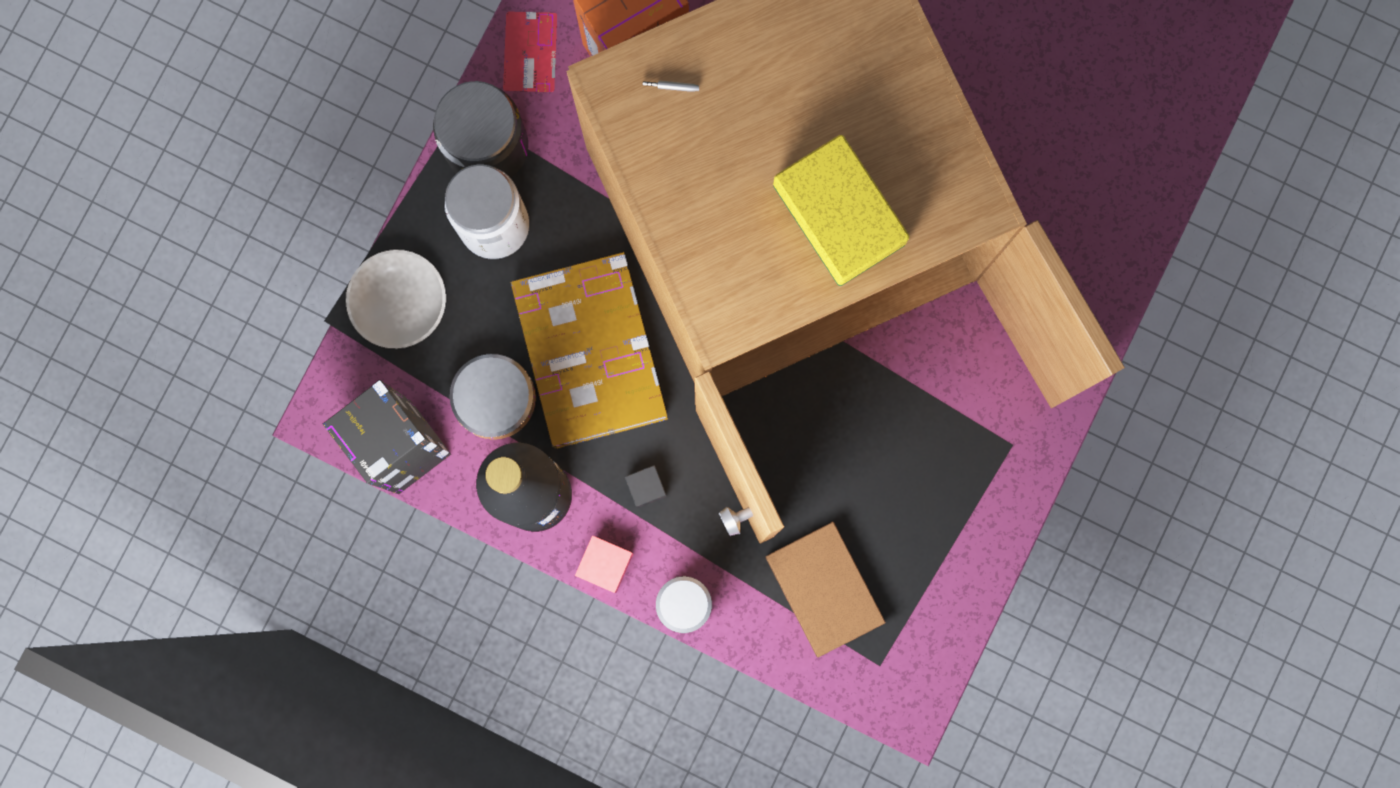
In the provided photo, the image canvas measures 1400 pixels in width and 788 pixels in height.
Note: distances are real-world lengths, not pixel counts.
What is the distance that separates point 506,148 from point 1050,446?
24.92 inches

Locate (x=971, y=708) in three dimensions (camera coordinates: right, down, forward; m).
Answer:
(0.368, 0.427, 2.461)

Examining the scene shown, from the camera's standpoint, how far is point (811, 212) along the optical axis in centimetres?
157.7

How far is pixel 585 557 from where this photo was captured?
1815mm

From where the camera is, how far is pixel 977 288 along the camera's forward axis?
1.89 meters

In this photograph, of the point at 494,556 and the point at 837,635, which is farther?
the point at 494,556

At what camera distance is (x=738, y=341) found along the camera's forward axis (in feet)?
5.24

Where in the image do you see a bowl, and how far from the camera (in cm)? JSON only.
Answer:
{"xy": [395, 299], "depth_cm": 188.4}

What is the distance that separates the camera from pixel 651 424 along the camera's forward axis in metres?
1.87

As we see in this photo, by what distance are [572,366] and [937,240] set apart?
431 millimetres

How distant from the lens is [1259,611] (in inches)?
97.43

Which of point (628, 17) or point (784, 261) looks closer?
point (784, 261)

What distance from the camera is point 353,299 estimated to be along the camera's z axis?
1.87 meters

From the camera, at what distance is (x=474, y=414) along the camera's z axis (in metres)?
1.84

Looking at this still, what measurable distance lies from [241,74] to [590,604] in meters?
0.90

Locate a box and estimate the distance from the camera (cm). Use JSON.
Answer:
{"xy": [825, 590], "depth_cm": 182.6}

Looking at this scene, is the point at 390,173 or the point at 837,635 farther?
the point at 390,173

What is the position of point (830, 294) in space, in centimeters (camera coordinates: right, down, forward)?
(11.5, -8.8, 160.2)

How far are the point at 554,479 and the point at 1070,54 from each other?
72.6 cm
